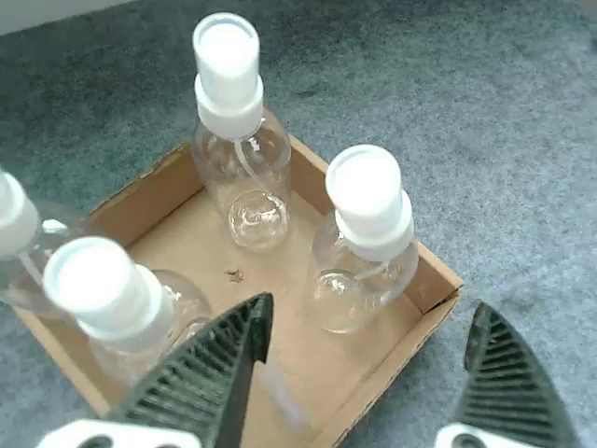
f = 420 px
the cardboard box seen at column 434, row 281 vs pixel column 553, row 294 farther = Pixel column 553, row 294.
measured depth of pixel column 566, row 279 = 25 centimeters.
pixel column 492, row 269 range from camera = 25 centimeters.
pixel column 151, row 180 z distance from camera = 22 centimeters.
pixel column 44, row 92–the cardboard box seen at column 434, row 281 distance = 28 centimeters.
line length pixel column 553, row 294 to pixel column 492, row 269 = 4 centimeters.
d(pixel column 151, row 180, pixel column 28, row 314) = 8 centimeters.
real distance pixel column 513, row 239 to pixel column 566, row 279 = 4 centimeters.
